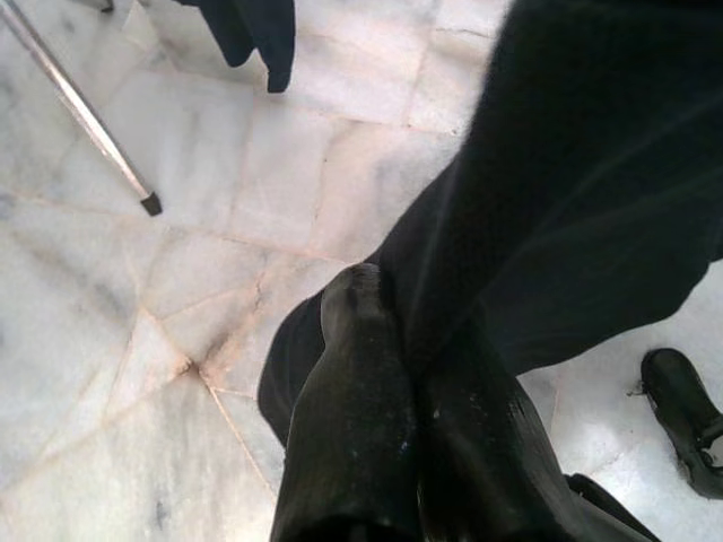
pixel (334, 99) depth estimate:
0.782 m
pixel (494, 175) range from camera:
0.084 m
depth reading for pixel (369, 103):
0.774 m
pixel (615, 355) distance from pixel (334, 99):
0.592 m
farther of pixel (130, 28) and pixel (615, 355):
pixel (130, 28)
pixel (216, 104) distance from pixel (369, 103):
0.274 m
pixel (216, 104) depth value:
0.807 m
